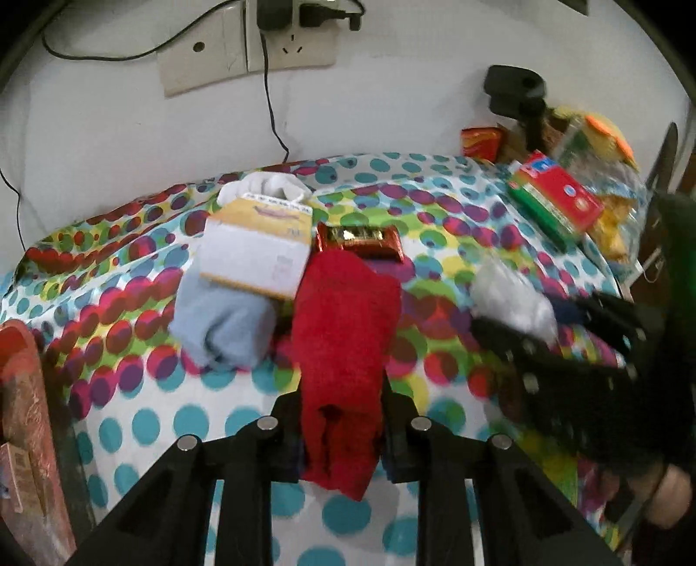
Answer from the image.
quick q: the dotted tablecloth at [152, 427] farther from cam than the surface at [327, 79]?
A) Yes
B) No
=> B
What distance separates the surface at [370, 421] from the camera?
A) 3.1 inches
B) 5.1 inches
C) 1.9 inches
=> A
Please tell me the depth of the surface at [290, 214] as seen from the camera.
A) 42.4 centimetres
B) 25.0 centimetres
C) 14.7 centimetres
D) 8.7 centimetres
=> C
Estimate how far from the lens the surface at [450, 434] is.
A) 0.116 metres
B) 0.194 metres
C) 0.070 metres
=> C
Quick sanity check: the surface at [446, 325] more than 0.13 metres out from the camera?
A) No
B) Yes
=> B
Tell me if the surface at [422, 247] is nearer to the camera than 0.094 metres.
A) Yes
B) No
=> B
